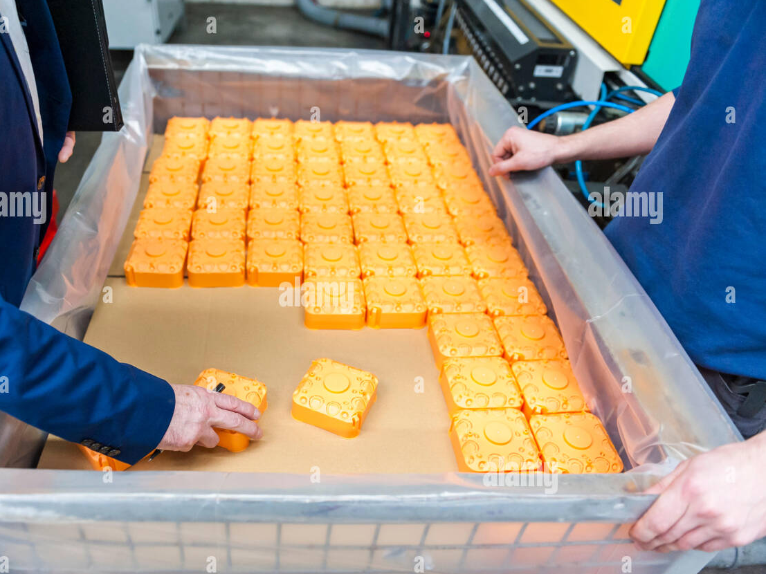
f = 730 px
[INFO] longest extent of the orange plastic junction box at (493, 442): 10.0 centimeters
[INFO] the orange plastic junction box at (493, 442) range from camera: 78.4 centimeters
